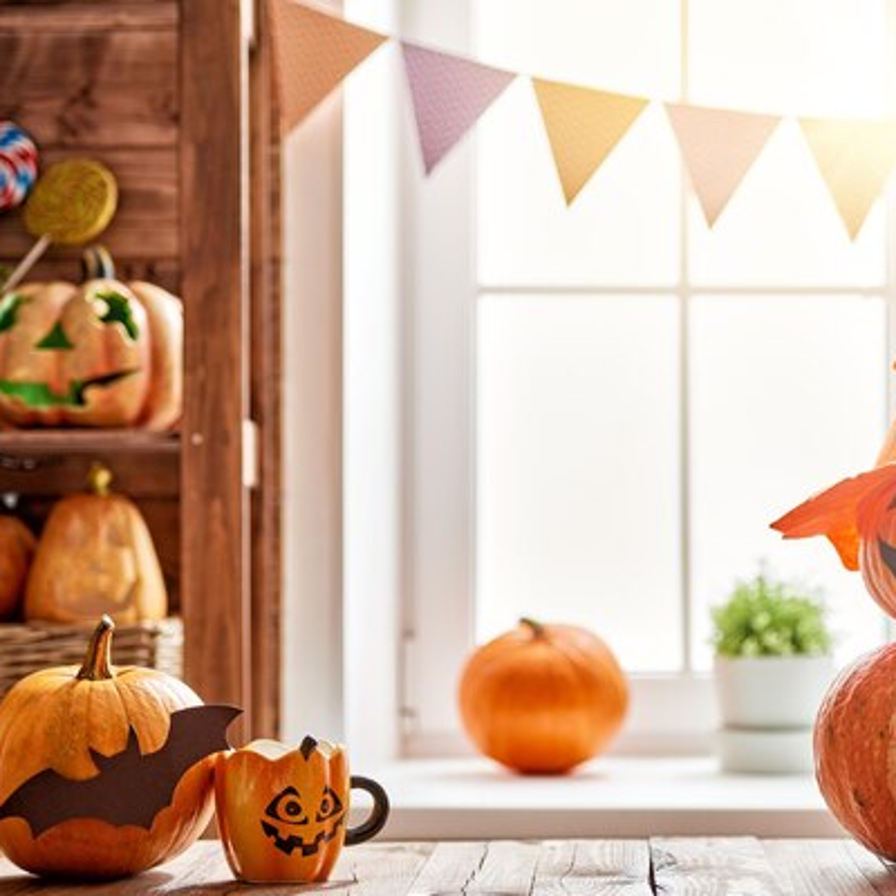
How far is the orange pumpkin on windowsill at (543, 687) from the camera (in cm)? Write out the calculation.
Opposite edges: (456, 696), (630, 696)
True span ≈ 21.0 cm
Apparent span = 630 - 456 = 174 px
Focal length ≈ 1850 px
Distance = focal length * true span / apparent span = 1850 * 21.0 / 174 = 223.3 cm
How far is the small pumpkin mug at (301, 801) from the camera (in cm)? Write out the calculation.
Opposite edges: (214, 808), (390, 808)
True span ≈ 12.8 cm
Apparent span = 390 - 214 = 176 px
Distance = focal length * true span / apparent span = 1850 * 12.8 / 176 = 134.5 cm
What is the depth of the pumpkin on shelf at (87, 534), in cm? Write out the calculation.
Opposite edges: (96, 463), (95, 622)
True span ≈ 17.7 cm
Apparent span = sqrt((96 - 95)^2 + (622 - 463)^2) = 159 px
Distance = focal length * true span / apparent span = 1850 * 17.7 / 159 = 205.9 cm
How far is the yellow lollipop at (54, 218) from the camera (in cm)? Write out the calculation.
Opposite edges: (109, 169), (4, 291)
True span ≈ 19.2 cm
Apparent span = sqrt((109 - 4)^2 + (291 - 169)^2) = 161 px
Distance = focal length * true span / apparent span = 1850 * 19.2 / 161 = 220.6 cm
